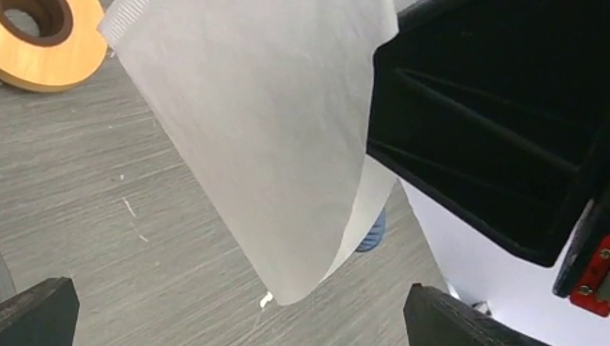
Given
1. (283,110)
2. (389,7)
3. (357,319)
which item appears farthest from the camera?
(357,319)

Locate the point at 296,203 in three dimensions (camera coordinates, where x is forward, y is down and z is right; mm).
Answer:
(175, 10, -3)

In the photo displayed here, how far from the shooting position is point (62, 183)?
0.401 metres

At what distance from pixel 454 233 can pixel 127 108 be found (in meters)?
0.469

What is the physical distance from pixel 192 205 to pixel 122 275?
9.5 cm

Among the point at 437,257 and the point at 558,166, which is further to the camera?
the point at 437,257

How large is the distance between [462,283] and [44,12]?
0.605 meters

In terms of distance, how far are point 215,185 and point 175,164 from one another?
0.983ft

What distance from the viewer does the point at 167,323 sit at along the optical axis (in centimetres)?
42.0

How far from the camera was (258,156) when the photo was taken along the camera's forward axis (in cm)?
17.5

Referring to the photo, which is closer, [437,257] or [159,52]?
[159,52]

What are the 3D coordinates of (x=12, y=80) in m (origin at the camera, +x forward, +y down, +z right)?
(0.382, -0.063, -0.199)

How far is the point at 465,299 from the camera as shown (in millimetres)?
786

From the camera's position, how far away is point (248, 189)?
184 mm

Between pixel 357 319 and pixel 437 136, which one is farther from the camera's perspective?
pixel 357 319

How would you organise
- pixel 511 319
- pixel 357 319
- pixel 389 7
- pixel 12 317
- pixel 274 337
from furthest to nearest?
pixel 511 319 → pixel 357 319 → pixel 274 337 → pixel 389 7 → pixel 12 317

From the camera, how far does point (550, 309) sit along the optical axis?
2.374 feet

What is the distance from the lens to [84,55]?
1.398ft

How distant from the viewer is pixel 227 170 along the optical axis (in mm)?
186

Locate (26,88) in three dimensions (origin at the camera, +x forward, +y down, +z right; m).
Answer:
(0.391, -0.059, -0.195)

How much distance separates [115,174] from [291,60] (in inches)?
12.53

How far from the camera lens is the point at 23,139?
39.2 centimetres

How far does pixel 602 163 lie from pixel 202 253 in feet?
1.278
